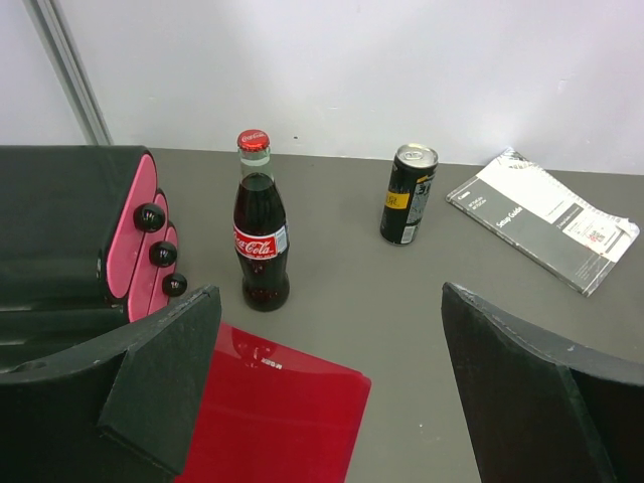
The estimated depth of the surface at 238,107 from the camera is 0.66 m.
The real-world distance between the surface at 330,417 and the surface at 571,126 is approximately 0.64 m.
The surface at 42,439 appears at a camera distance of 0.06 m.
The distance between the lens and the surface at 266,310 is 0.50 m.
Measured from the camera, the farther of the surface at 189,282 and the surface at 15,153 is the surface at 189,282.
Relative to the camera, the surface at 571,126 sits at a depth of 0.69 m.
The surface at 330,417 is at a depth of 0.42 m.
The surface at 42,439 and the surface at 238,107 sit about 0.66 m from each other.
